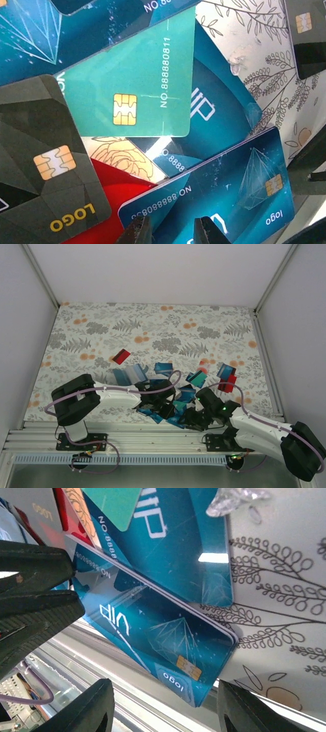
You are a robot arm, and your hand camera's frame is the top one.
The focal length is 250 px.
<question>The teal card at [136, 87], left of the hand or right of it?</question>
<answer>The answer is left.</answer>
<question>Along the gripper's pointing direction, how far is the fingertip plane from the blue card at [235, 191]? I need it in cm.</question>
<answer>It's 2.4 cm.</answer>
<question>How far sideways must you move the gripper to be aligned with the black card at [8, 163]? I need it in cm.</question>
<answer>5.1 cm to the left or so.</answer>
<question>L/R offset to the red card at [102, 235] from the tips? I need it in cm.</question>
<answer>Best guess: 2.6 cm to the left.</answer>
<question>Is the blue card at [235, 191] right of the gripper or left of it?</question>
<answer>I'm going with right.</answer>
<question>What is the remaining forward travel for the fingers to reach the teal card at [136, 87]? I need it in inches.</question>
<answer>0.8 in in the pointing direction.</answer>
